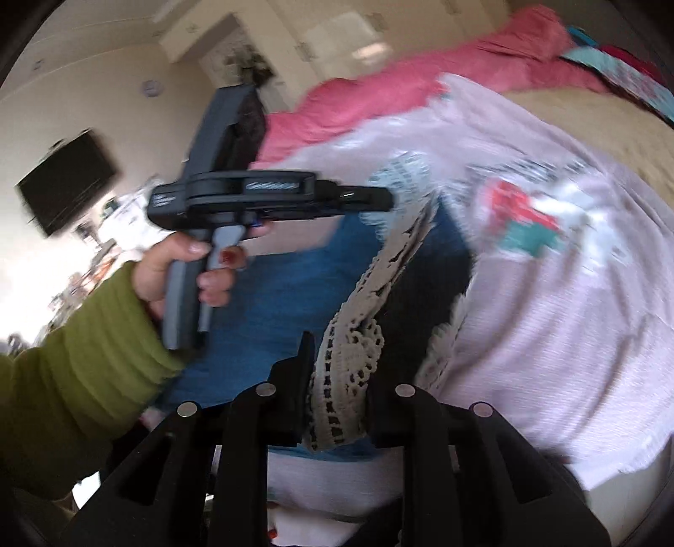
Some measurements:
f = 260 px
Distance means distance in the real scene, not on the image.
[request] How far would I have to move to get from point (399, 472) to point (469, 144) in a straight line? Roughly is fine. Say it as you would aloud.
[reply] forty centimetres
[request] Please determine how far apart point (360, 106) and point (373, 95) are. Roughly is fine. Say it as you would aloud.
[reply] six centimetres
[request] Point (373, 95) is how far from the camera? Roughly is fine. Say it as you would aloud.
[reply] sixty-seven centimetres
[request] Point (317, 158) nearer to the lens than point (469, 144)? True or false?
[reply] false
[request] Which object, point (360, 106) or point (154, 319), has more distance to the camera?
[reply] point (360, 106)
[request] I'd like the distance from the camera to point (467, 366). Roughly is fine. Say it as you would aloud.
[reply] thirteen centimetres
